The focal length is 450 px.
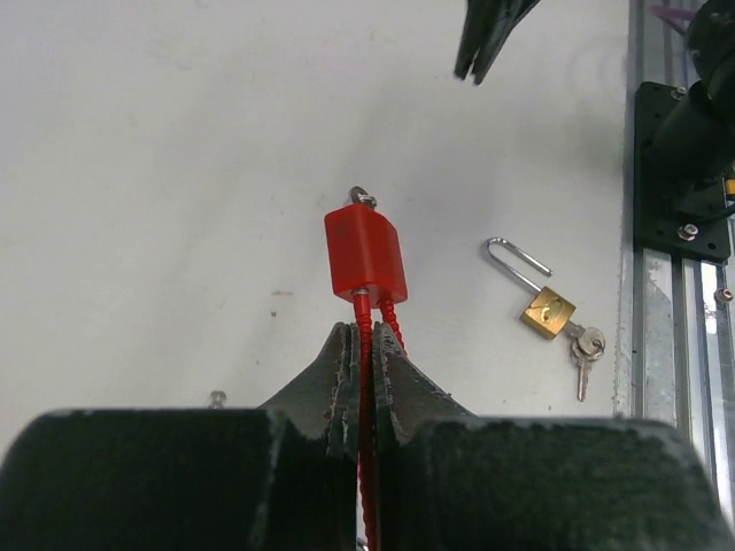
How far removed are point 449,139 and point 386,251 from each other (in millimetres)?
266

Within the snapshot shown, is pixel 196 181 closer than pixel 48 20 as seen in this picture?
Yes

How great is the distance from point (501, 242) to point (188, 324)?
0.766ft

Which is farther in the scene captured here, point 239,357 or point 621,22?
point 621,22

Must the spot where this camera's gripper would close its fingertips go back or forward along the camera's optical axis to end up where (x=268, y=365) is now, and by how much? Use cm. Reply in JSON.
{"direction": "forward", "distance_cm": 14.2}

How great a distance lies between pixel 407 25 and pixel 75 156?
346mm

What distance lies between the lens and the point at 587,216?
14.24 inches

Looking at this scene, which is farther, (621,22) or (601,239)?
(621,22)

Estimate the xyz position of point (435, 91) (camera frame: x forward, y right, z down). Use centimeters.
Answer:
(42.5, 6.4, -17.9)

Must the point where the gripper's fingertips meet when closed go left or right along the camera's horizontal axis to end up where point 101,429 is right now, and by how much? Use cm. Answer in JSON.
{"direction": "left", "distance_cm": 2.0}

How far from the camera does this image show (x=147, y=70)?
42.4 centimetres

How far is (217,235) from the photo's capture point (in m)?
0.34

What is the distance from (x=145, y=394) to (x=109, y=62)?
1.100 ft

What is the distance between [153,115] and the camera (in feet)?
1.30

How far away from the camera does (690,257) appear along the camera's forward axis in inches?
13.68

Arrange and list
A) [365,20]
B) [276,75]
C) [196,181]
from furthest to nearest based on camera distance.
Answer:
1. [365,20]
2. [276,75]
3. [196,181]

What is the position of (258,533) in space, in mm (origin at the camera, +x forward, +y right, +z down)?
(30, -7, 17)

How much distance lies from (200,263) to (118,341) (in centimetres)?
7.5

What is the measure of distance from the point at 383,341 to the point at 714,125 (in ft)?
1.14

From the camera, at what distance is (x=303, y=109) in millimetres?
406

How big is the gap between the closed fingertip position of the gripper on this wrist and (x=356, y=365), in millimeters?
45

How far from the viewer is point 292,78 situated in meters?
0.43

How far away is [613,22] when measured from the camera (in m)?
0.49

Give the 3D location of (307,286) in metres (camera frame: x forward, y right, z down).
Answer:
(0.321, -0.043, 0.004)

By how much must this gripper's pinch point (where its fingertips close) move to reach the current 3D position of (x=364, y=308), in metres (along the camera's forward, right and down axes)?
(0.002, -0.001, -0.009)

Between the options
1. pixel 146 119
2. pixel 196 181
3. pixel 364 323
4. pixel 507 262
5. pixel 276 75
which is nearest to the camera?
pixel 364 323

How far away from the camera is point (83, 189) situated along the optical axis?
1.161 ft
